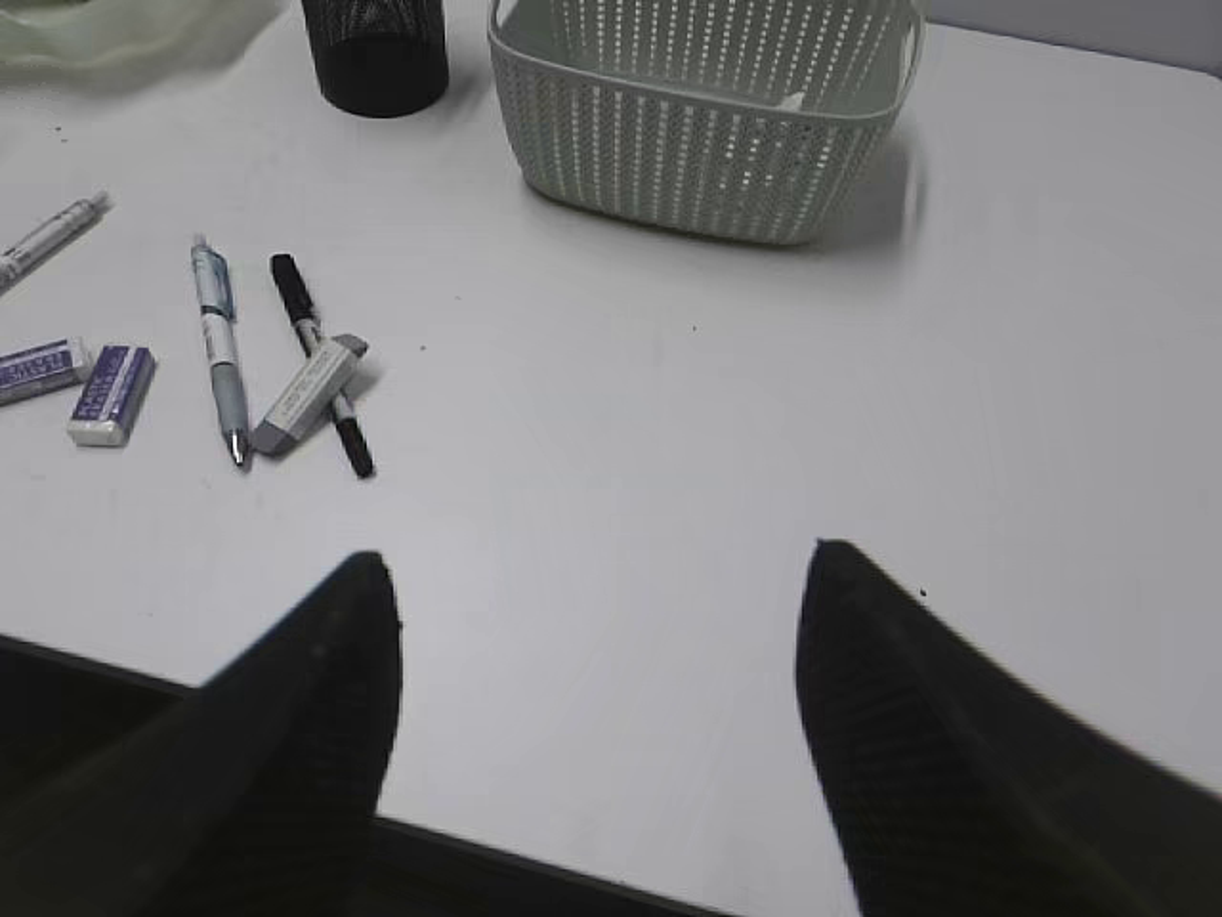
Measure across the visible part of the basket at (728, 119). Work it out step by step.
Physical size ≈ 18.5 cm
Edges: (505, 122), (892, 122)
Apparent size = 892 − 505 = 387 px
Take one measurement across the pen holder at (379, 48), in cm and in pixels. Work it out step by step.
Physical size ≈ 7.2 cm
Edges: (314, 59), (445, 59)
Apparent size = 445 − 314 = 131 px
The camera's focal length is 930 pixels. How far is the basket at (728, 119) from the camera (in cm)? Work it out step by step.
Depth = focal length × physical size / apparent size = 930 × 18.5 / 387 = 44.5 cm
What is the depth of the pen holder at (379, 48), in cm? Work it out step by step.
Depth = focal length × physical size / apparent size = 930 × 7.2 / 131 = 51.1 cm
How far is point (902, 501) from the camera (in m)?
0.396
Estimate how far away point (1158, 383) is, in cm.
44.5
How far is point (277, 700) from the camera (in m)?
0.083
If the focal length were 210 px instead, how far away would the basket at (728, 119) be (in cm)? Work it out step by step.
Depth = focal length × physical size / apparent size = 210 × 18.5 / 387 = 10.0 cm
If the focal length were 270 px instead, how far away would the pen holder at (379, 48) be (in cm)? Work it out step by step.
Depth = focal length × physical size / apparent size = 270 × 7.2 / 131 = 14.8 cm
